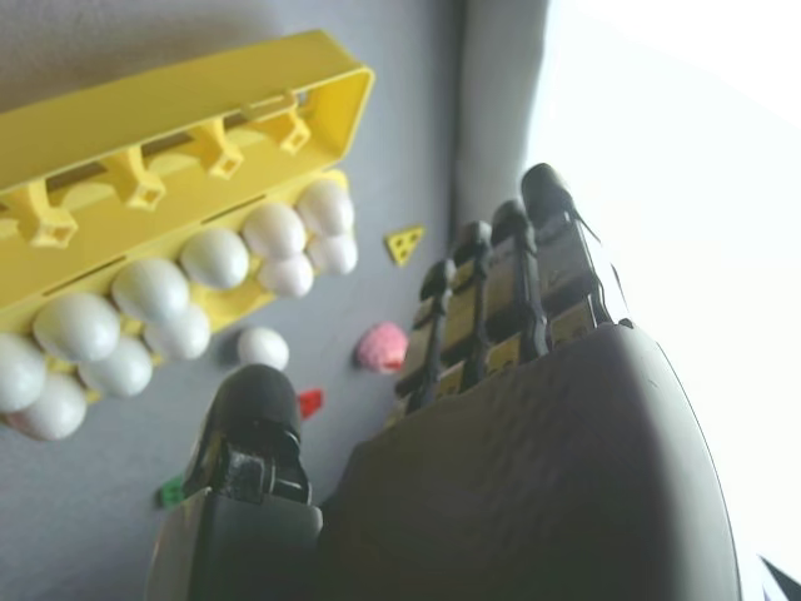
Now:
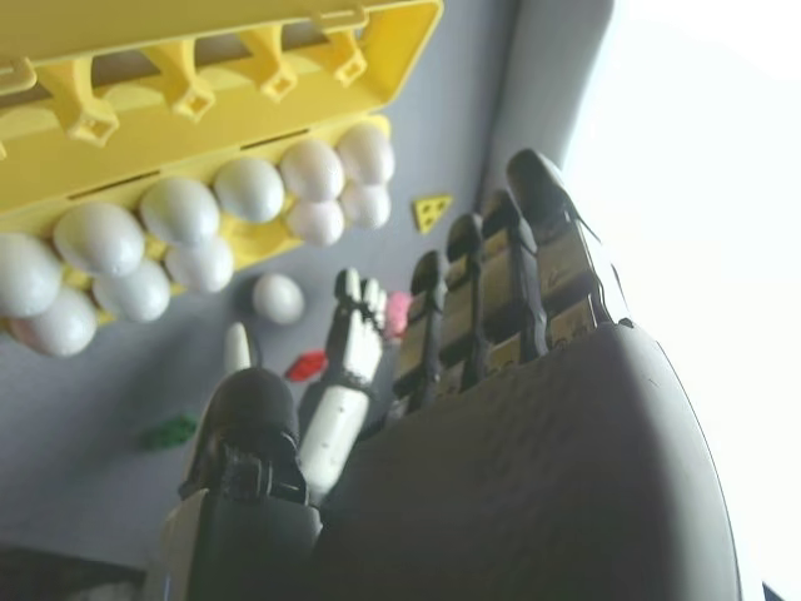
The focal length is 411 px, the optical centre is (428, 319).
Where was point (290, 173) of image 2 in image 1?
[253, 237]
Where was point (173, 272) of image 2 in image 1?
[152, 344]
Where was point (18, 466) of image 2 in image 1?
[30, 541]
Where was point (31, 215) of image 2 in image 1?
[10, 316]
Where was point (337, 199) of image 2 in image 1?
[303, 252]
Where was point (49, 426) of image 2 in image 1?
[55, 499]
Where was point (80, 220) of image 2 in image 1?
[57, 313]
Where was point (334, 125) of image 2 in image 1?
[291, 187]
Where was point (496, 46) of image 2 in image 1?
[442, 85]
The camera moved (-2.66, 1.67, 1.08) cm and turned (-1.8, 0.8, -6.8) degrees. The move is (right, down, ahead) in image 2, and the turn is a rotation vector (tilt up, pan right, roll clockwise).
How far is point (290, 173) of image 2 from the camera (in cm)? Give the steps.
In image 1: (253, 237)
Lens distortion: small
Without the rotation = (253, 237) rotated by (1.8, -0.8, 6.8) degrees = (257, 202)
Shift in x = 257 − 290 = -33 px
Pixels from centre = 257 − 428 = -171 px
Depth = (focal length × move right − pixels from centre × move ahead) / shift = (411 × (-2.66) − (-171) × 1.08) / (-33) = (-1093.26 − (-184.68)) / (-33) = -908.58 / (-33) = 27.5 cm
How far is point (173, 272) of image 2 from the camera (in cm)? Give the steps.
In image 1: (152, 344)
Lens distortion: small
Without the rotation = (152, 344) rotated by (1.8, -0.8, 6.8) degrees = (143, 298)
Shift in x = 143 − 173 = -30 px
Pixels from centre = 143 − 428 = -285 px
Depth = (focal length × move right − pixels from centre × move ahead) / shift = (411 × (-2.66) − (-285) × 1.08) / (-30) = (-1093.26 − (-307.8)) / (-30) = -785.46 / (-30) = 26.2 cm
